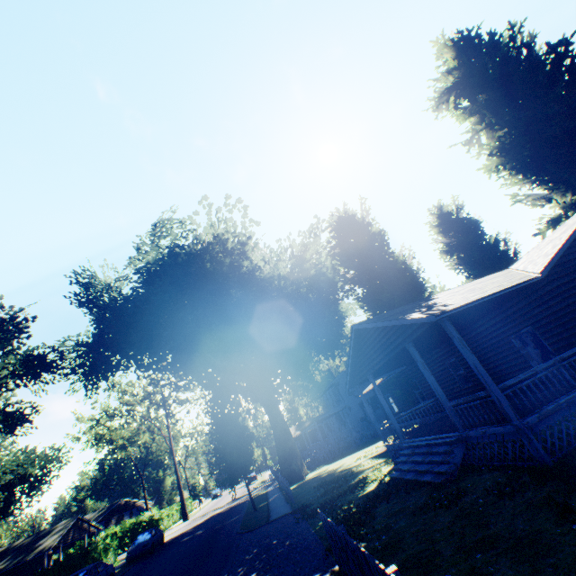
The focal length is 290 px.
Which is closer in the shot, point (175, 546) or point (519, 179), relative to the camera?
point (519, 179)

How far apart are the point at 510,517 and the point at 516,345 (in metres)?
8.79

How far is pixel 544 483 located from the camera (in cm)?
658

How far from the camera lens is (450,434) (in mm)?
10617

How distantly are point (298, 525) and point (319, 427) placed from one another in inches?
2130

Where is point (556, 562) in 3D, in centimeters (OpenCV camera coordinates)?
(398, 407, 427)

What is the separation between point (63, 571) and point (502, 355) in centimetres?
3305

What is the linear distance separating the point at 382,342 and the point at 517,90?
20408mm

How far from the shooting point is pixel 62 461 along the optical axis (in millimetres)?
41625

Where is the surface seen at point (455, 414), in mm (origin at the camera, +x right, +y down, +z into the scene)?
(5896, 4442, 10117)

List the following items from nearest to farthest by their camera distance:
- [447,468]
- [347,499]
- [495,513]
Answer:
[495,513] < [447,468] < [347,499]

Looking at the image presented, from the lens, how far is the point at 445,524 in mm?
6855

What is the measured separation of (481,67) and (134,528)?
207 feet

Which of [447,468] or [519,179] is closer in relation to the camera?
[447,468]

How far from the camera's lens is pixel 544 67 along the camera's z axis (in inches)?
730

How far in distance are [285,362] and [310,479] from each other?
10.3 meters

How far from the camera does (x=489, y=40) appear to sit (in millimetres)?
20328

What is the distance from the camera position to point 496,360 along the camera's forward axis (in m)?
13.7

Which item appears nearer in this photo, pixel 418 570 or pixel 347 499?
pixel 418 570

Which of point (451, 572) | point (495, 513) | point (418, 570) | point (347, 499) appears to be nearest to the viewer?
point (451, 572)

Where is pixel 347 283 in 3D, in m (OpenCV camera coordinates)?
(5.26, -0.36, 25.33)

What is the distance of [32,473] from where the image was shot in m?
41.0

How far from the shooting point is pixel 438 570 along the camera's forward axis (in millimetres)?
5316
